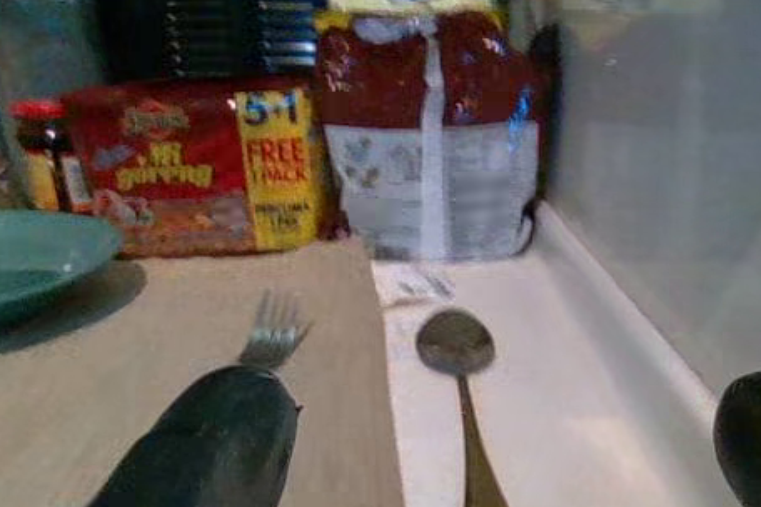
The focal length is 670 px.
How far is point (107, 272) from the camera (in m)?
0.481
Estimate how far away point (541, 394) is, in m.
0.320
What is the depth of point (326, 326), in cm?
38.7
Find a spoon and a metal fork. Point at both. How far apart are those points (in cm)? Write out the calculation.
Spoon: pixel (453, 342), depth ≈ 36.1 cm
Metal fork: pixel (279, 329), depth ≈ 37.6 cm
Offset in the image plane ≈ 9.7 cm
Depth offset = 37.6 - 36.1 = 1.5 cm
Total distance = sqrt(offset in the image plane^2 + depth offset^2) = sqrt(9.7^2 + 1.5^2) = 9.8 cm
